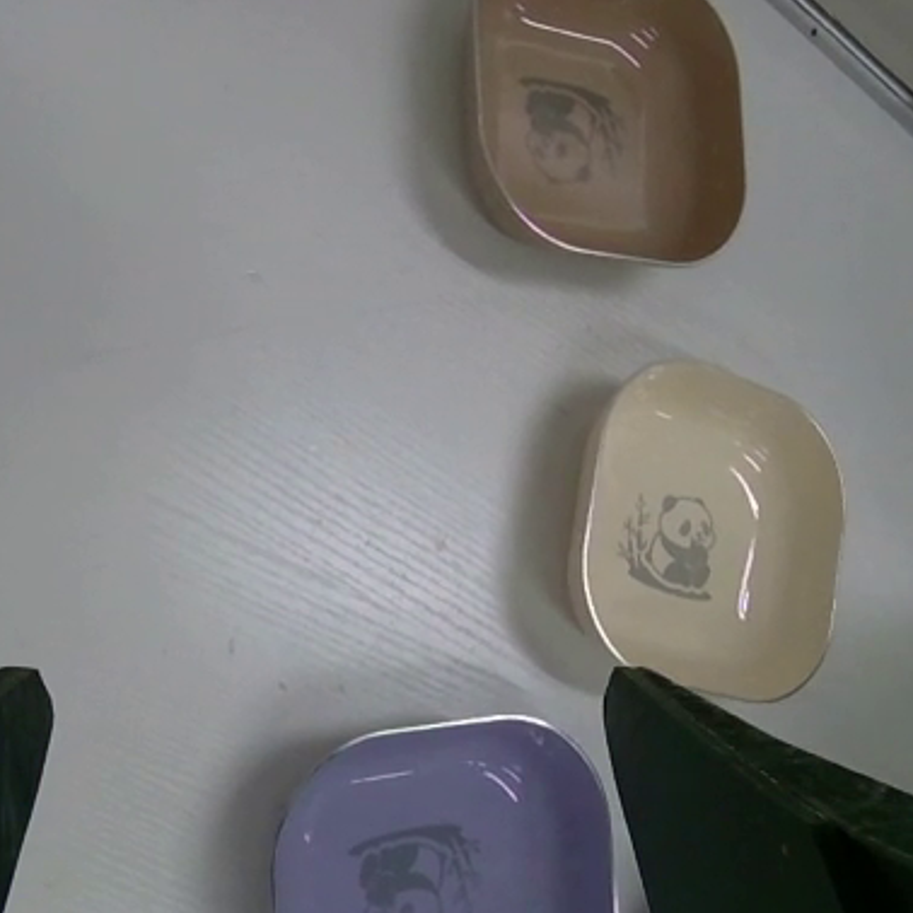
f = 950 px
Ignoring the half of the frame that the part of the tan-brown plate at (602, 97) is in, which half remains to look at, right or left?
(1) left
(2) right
1
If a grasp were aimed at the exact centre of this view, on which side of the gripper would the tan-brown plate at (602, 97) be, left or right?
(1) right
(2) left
1
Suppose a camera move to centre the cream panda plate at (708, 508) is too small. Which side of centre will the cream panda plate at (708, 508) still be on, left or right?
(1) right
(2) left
1
